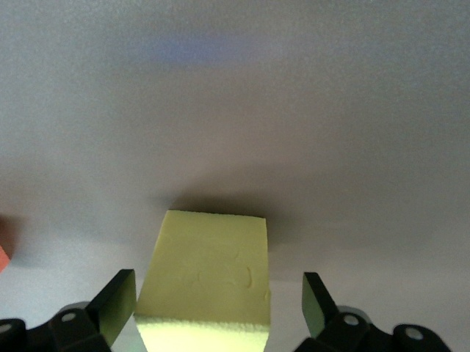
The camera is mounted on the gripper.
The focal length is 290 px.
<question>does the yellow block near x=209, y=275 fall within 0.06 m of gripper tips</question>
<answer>Yep</answer>
